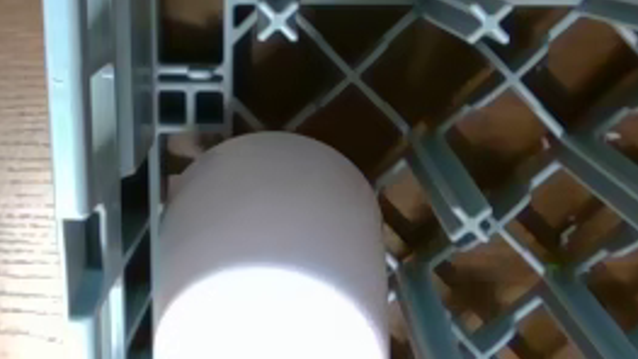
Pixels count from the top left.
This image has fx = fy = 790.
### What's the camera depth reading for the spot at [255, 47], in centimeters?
28.6

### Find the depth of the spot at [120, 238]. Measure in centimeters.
24.8

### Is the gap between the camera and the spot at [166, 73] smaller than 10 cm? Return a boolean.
false

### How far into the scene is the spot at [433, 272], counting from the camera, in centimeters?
30.3

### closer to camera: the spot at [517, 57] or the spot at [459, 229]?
spot at [459, 229]

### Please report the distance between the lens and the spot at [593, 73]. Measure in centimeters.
30.2

